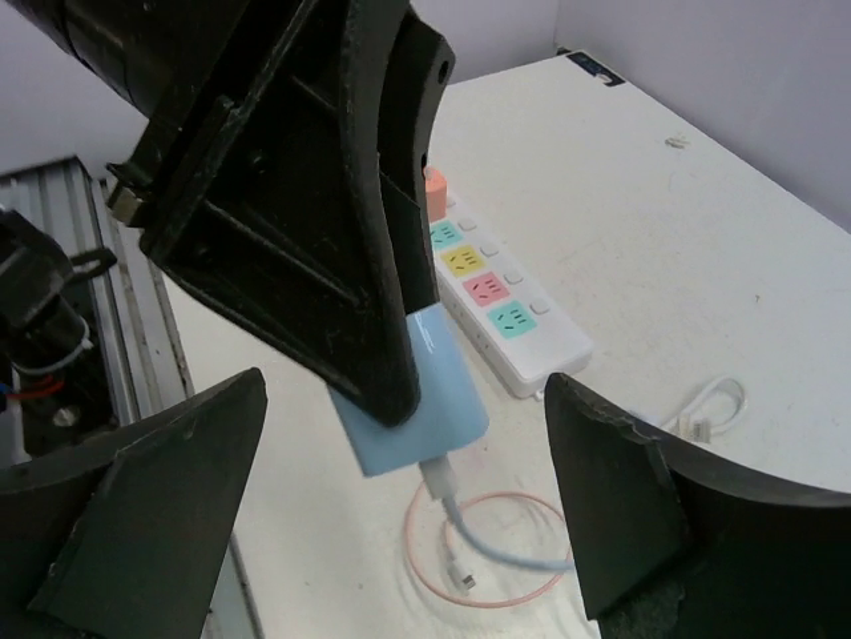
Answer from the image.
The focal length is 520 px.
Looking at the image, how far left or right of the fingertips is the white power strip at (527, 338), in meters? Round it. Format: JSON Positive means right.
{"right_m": 0.09}
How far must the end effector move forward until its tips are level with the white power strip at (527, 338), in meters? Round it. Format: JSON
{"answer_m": 0.20}
